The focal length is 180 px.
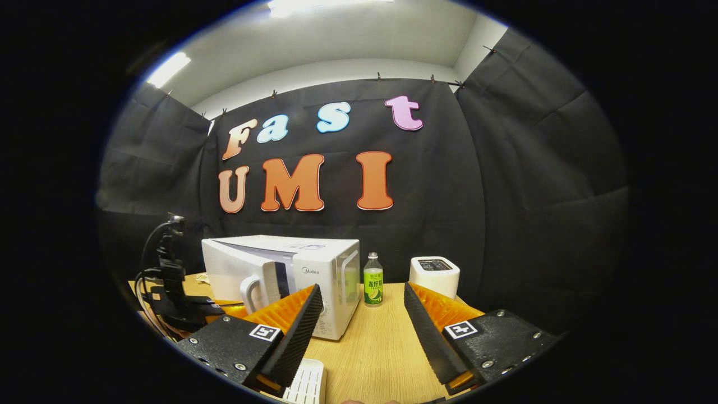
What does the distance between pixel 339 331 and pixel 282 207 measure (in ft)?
2.17

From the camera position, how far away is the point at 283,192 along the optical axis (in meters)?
0.79

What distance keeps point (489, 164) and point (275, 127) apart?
114.9cm

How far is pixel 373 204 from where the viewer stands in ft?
2.46

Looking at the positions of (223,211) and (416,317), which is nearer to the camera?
(416,317)

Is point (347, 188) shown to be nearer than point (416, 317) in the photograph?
No

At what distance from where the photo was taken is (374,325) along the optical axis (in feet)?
1.21

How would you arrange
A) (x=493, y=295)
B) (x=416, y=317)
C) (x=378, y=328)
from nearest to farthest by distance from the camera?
(x=416, y=317), (x=378, y=328), (x=493, y=295)

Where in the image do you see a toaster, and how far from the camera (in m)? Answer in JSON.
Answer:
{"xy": [434, 276], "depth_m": 0.381}

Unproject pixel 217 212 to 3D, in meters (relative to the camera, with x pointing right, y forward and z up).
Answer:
(-0.862, 0.824, -0.044)

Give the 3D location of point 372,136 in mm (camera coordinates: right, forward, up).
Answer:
(62, 785, 376)

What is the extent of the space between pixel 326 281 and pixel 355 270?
0.20 metres

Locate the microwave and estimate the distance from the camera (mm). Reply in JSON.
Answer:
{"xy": [314, 275], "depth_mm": 290}

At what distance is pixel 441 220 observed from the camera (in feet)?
2.33

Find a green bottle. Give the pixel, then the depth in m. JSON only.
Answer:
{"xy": [372, 286], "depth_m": 0.488}

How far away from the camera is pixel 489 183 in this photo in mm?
651

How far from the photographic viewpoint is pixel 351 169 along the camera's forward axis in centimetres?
77.5

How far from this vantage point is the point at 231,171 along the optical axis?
33.42 inches

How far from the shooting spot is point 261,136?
2.794 feet

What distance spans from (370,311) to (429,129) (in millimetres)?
913
